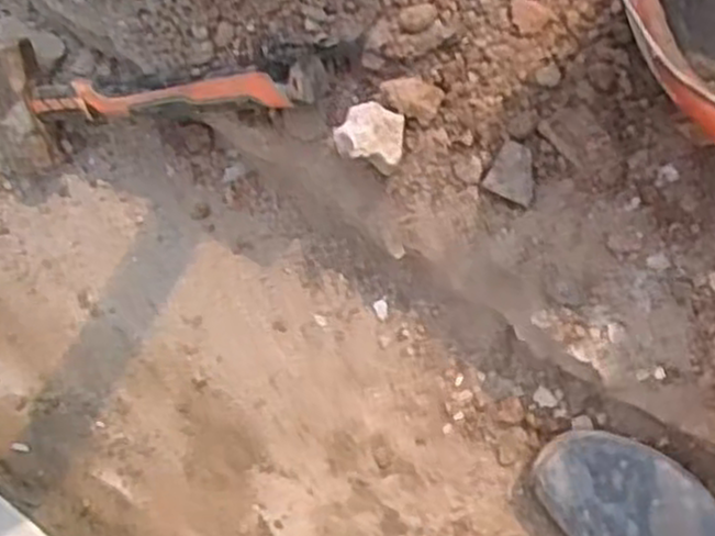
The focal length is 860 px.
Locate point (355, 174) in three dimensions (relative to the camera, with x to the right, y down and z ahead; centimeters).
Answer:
(-0.2, -7.2, 66.3)

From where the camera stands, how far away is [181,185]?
743 mm

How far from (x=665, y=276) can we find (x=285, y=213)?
304 millimetres

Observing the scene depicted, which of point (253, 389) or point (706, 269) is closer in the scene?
point (706, 269)

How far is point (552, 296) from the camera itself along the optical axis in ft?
2.103

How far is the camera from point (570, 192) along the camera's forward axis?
2.092ft

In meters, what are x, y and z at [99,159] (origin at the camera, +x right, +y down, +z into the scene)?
(-0.225, -0.095, 0.743)

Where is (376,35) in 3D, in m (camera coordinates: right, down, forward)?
(0.013, -0.164, 0.611)

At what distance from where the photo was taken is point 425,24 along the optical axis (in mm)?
614

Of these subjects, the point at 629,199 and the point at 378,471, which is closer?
the point at 629,199

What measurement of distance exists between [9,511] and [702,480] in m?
0.572

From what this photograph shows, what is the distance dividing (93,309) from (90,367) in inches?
2.03

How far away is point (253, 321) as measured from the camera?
0.746 metres

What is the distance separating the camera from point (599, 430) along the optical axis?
0.704 metres

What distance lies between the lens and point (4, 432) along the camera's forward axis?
2.439ft

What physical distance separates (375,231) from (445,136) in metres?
0.096

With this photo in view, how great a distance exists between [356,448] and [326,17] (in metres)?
0.373

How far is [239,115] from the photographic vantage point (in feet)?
2.210

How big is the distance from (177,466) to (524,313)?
33.4 centimetres

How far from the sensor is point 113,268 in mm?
752

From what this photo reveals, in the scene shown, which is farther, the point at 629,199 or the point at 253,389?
the point at 253,389
